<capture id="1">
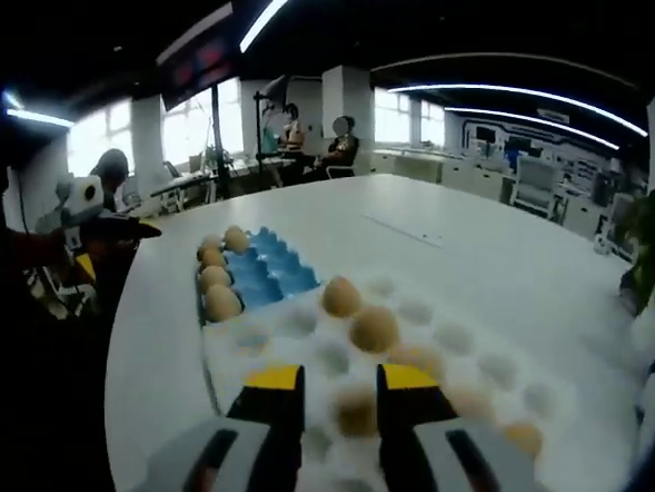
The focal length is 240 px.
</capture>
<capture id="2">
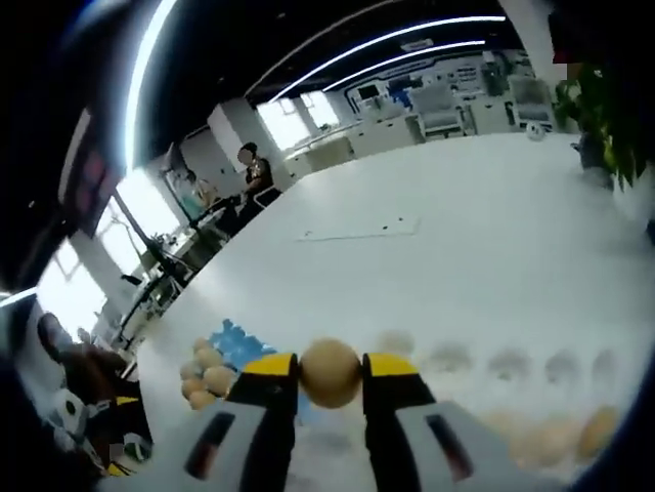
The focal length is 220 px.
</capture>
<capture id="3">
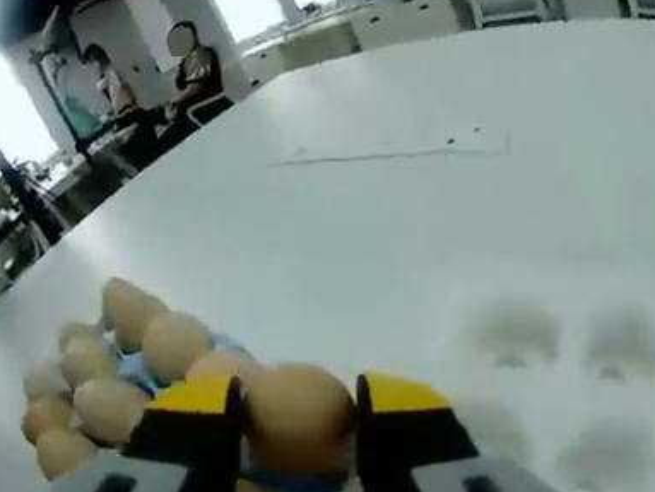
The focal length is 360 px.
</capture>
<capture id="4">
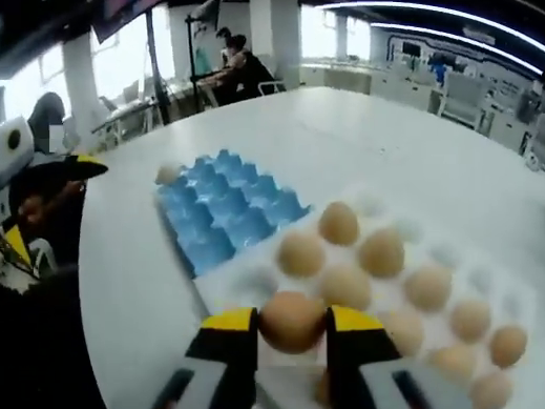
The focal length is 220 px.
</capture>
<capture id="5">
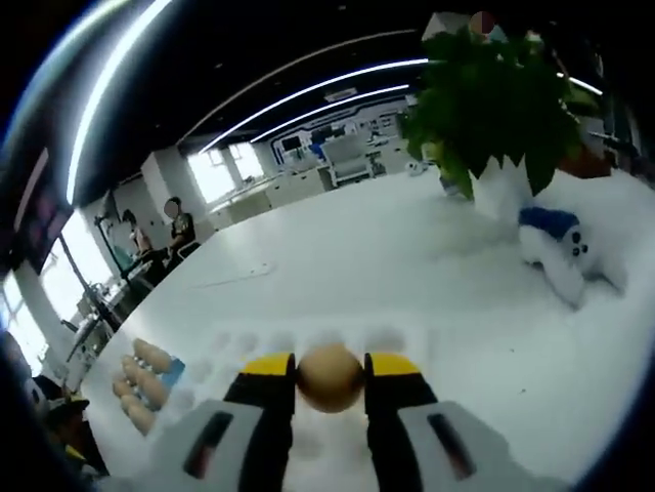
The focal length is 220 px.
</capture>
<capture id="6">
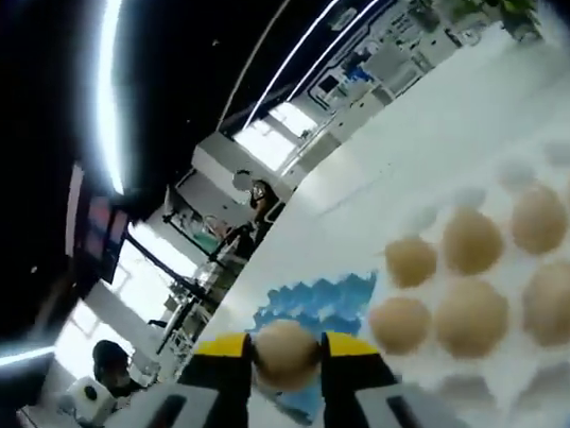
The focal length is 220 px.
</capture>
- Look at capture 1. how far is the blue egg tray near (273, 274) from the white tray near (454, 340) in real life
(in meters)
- The distance is about 0.22 meters.
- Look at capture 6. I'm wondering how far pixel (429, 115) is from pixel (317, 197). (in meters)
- Looks like 0.43 meters.
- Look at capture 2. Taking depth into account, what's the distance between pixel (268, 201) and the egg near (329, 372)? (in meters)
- roughly 2.26 meters
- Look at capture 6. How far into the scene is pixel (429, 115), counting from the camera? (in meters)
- It's about 0.39 meters away.
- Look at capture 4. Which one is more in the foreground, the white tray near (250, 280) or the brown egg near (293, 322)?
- The brown egg is the nearer one.
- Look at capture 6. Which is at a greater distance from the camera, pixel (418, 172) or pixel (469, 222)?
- Pixel (418, 172) lies farther out.
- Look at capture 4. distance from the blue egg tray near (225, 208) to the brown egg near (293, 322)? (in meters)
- I get 0.18 meters.
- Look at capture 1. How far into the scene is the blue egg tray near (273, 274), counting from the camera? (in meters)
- About 0.28 meters.
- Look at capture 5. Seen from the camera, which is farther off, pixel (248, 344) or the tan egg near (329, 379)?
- Pixel (248, 344) lies farther out.
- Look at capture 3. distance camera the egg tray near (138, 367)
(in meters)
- Roughly 0.18 meters from the viewpoint.
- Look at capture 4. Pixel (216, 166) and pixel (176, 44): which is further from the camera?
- Pixel (176, 44), I'd say.
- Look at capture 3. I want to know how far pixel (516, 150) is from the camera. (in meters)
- 0.28 meters.
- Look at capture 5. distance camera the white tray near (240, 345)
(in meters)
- 0.24 meters or so.
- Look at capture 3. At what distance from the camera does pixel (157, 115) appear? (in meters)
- Approximately 2.40 meters.
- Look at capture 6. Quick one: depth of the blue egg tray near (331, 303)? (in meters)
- Approximately 0.22 meters.
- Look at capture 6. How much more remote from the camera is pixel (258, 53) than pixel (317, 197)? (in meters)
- 2.78 meters behind.
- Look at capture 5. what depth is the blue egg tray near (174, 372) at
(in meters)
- Approximately 0.22 meters.
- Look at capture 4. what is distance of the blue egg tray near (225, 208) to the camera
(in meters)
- Somewhere near 0.27 meters.
